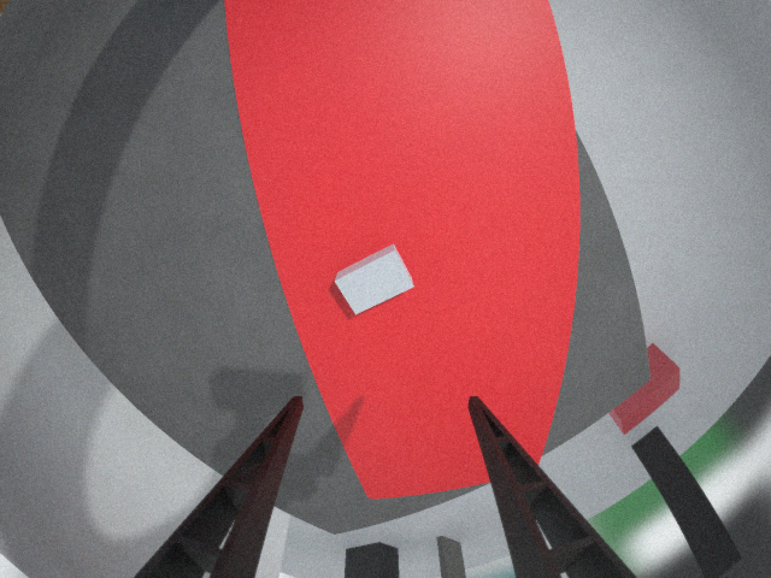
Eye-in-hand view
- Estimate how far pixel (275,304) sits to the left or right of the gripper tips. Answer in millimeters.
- left 83 mm
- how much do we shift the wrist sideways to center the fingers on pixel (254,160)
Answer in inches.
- left 3.4 in
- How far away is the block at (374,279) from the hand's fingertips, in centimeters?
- ~10.0 cm
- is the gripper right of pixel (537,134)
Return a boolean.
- false
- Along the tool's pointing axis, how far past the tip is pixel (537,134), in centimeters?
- ~10.1 cm
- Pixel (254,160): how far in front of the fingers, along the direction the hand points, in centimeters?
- ~10.2 cm
